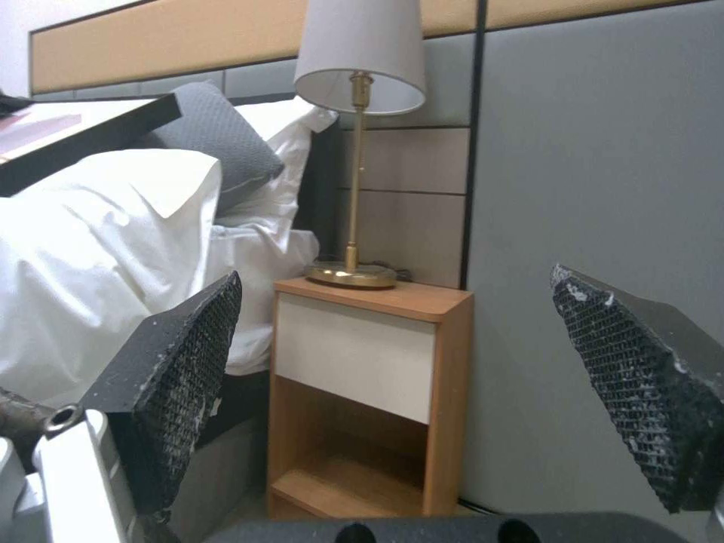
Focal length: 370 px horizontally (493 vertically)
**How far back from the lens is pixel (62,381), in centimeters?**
The depth is 45.6 cm.

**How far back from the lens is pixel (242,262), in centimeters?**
The depth is 79.3 cm.

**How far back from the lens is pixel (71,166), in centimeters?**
The depth is 55.2 cm.

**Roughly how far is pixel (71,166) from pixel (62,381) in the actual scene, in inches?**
It comes to 10.0 in.

